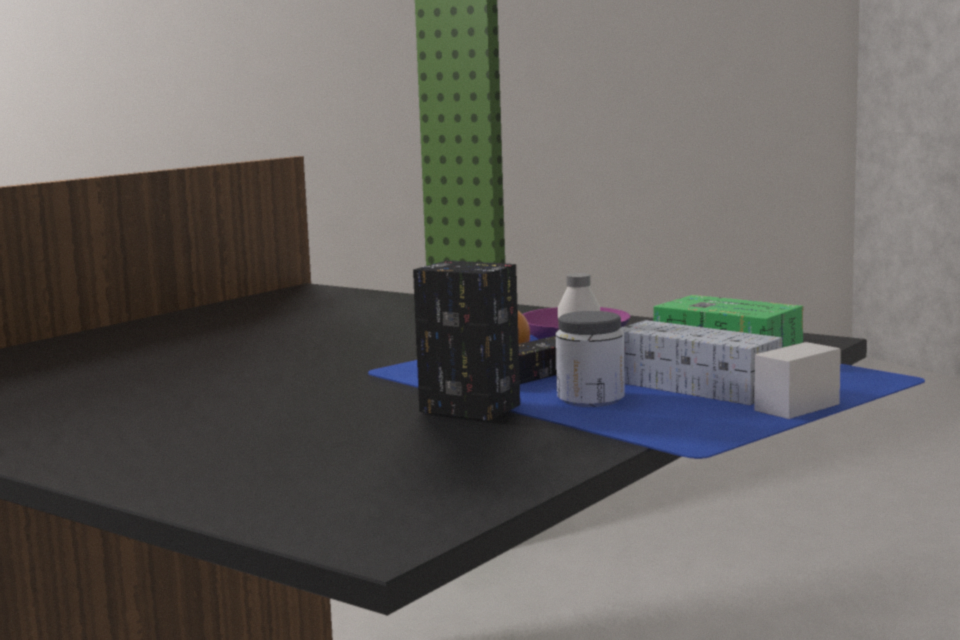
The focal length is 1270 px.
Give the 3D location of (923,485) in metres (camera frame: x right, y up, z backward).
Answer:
(1.232, -0.460, -3.531)

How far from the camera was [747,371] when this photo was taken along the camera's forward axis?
1439 mm

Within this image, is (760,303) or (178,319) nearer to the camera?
(760,303)

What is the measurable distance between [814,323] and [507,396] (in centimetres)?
378.6

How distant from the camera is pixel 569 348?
1.452 metres

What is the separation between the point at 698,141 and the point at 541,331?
2.985 metres

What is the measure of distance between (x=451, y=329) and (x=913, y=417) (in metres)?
3.156

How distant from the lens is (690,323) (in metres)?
1.668

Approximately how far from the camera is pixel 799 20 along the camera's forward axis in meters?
4.736

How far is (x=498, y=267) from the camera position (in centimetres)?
142.4

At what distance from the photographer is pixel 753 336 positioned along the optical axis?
4.898ft

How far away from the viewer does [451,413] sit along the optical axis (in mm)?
1442

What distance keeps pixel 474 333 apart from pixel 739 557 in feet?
6.099

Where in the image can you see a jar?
(590, 358)

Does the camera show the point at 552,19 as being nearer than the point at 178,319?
No

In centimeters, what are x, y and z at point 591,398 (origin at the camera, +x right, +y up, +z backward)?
(12.7, -9.0, -145.3)

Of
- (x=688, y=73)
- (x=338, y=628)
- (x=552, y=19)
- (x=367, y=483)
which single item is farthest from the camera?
(x=688, y=73)

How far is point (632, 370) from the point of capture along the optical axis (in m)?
1.549
